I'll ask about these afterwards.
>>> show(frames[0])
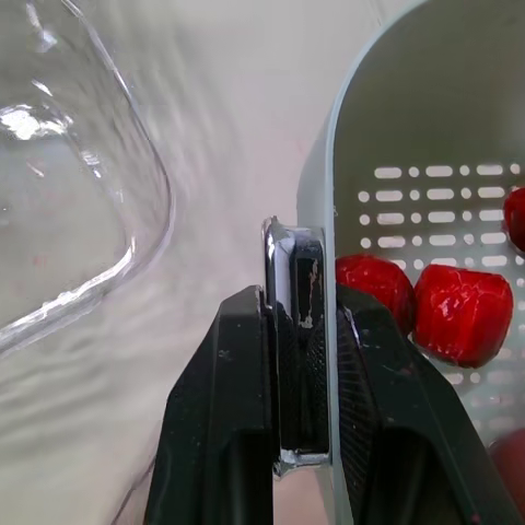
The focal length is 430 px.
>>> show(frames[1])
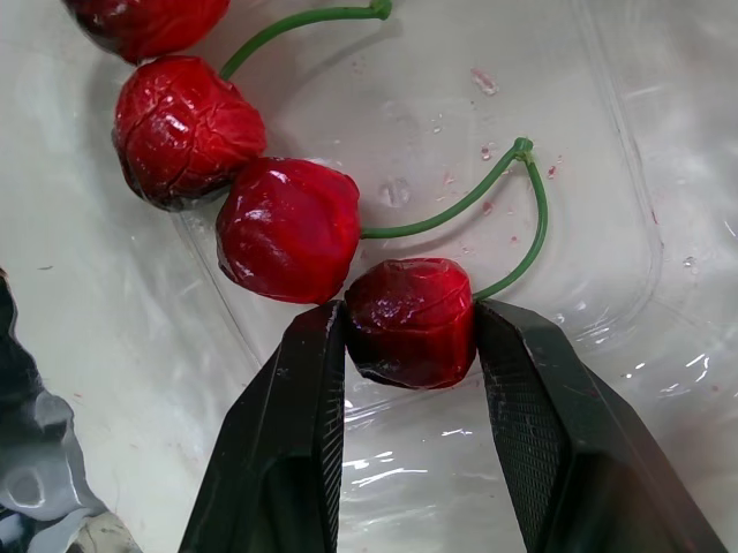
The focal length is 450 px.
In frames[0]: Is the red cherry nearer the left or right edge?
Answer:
right
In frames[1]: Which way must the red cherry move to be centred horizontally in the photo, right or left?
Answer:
right
